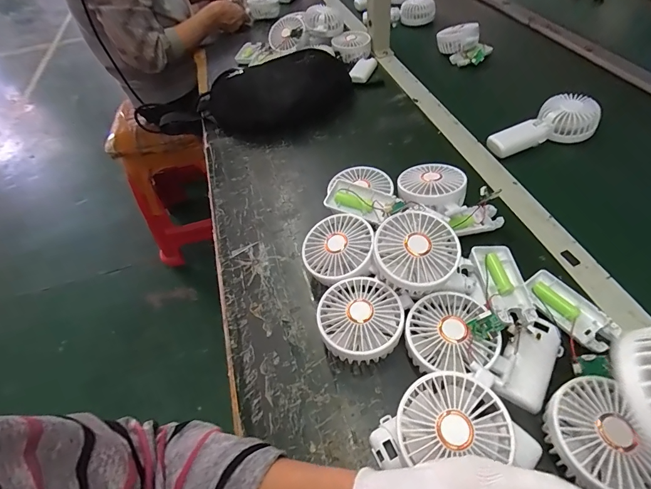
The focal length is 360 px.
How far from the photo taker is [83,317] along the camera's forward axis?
148.8 centimetres

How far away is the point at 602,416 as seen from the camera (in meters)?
0.284

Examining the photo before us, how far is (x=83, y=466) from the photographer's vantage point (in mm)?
238

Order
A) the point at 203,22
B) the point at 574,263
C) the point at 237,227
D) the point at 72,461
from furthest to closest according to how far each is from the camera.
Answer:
the point at 203,22 > the point at 237,227 > the point at 574,263 > the point at 72,461

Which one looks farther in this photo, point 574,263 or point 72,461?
point 574,263

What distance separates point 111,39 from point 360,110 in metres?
0.669

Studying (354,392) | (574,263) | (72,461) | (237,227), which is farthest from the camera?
(237,227)

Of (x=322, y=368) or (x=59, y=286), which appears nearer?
(x=322, y=368)

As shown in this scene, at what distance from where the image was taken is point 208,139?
26.69 inches

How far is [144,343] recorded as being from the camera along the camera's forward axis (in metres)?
1.307

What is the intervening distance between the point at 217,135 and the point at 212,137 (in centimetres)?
1.1

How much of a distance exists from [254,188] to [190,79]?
63.2cm

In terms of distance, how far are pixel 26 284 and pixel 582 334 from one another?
193.1cm

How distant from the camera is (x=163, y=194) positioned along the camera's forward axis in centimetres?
180.8

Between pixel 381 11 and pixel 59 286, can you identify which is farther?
pixel 59 286

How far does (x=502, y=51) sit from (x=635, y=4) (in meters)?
0.637

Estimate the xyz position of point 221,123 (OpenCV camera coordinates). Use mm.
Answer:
(-203, -237, 716)

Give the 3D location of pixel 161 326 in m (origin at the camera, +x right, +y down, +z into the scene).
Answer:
(-0.587, 0.296, 1.343)

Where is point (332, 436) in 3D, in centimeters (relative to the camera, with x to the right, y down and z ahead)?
(0.7, 17.7, 34.0)

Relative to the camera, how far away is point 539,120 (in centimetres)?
59.3

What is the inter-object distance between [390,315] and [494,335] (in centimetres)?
9.9

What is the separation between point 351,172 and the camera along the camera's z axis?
1.682 feet

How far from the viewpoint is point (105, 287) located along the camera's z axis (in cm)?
155.7
